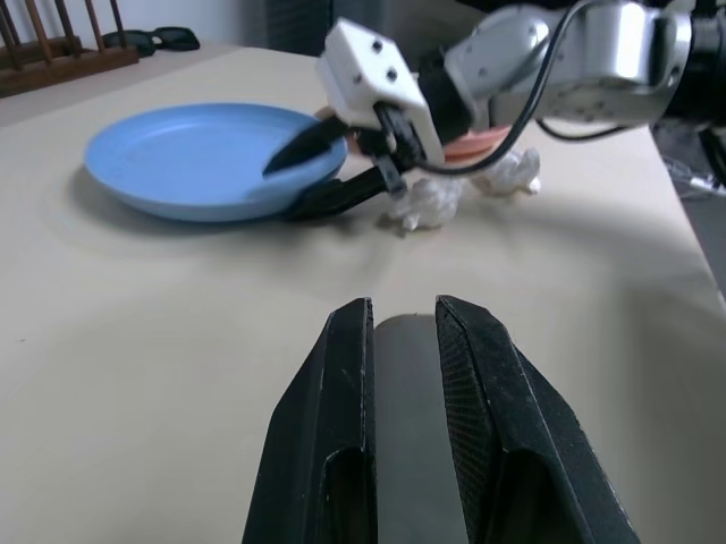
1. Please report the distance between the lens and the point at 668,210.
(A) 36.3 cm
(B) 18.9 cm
(A) 36.3 cm
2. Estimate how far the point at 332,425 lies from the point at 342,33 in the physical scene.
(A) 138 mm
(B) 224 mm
(B) 224 mm
